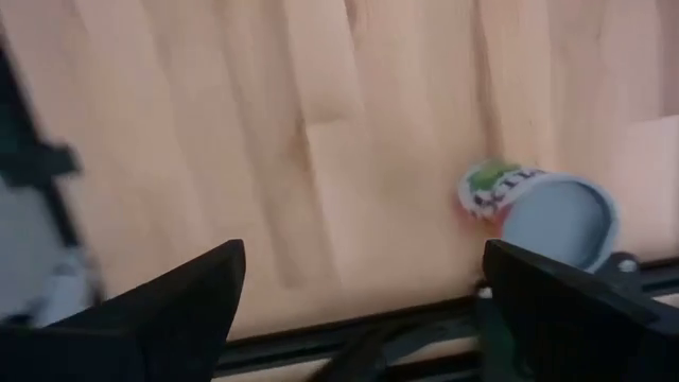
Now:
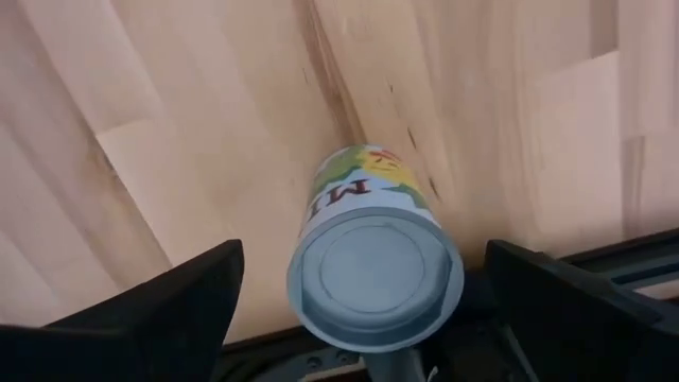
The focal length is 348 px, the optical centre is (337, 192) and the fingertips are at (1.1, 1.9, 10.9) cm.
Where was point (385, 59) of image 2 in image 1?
[527, 101]
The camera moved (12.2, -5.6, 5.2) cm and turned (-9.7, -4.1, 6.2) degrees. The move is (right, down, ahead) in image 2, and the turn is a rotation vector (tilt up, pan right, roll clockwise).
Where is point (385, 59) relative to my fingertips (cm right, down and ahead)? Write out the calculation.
In image 1: (527, 101)
Lens distortion: small
Corrected for the turn = (527, 101) rotated by (9.7, 4.1, -6.2) degrees = (560, 4)
Disparity in x = 560 - 385 = 175 px
Pixels from centre = 560 - 337 = 223 px
Depth = (focal length * move right - pixels from centre * move ahead) / disparity = (348 * 12.2 - 223 * 5.2) / 175 = (4245.6 - 1159.6) / 175 = 3086 / 175 = 17.6 cm
Right of the camera = (x - centre x) * depth / focal length = (385 - 337) * 17.6 / 348 = 2.4 cm
Down from the camera = (y - centre y) * depth / focal length = (59 - 192) * 17.6 / 348 = -6.7 cm
Offset = (right, down, depth) - fingertips = (2.4, -6.7, 17.6) - (1.1, 1.9, 10.9) = (1.3, -8.6, 6.7) cm
Between the fingers? no
